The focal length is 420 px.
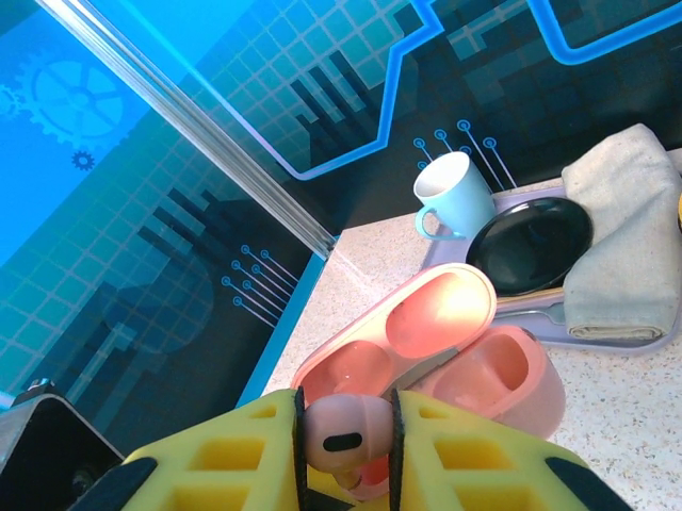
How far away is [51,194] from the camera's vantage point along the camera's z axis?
0.600m

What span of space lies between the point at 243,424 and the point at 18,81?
2.420 ft

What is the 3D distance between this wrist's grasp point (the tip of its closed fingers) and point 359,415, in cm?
1.4

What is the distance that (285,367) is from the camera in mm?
703

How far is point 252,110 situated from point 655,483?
685 millimetres

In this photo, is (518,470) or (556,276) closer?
(518,470)

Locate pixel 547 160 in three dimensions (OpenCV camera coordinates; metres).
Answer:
(0.272, -0.133, 0.551)

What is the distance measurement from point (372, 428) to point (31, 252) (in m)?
0.663

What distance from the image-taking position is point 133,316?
65.3 centimetres

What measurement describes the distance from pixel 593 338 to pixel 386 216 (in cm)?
45.9

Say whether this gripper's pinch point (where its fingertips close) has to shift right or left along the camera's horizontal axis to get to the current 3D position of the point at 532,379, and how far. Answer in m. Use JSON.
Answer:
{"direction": "right", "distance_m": 0.041}

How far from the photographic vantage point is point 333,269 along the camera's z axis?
0.798 m

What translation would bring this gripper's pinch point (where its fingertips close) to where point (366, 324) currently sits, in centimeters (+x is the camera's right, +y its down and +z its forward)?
(0.5, -1.8, 1.3)

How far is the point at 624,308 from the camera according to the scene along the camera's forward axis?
35.9 centimetres

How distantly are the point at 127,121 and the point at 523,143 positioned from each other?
613mm

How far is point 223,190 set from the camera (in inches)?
30.95

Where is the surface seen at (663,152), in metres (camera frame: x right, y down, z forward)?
(0.326, -0.109, 0.420)

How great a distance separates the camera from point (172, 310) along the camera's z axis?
2.278 feet

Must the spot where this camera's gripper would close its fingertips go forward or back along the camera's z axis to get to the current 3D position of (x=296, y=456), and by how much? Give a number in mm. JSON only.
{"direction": "back", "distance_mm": 24}

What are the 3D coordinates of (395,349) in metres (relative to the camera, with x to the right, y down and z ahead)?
(0.014, 0.023, 0.107)

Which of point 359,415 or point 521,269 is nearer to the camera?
point 359,415

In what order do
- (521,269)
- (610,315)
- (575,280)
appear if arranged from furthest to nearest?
1. (521,269)
2. (575,280)
3. (610,315)

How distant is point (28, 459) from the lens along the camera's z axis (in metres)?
0.078

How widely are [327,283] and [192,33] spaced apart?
458 mm

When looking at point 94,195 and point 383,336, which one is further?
point 94,195

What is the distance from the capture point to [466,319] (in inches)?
4.20

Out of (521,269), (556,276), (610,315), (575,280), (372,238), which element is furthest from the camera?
(372,238)
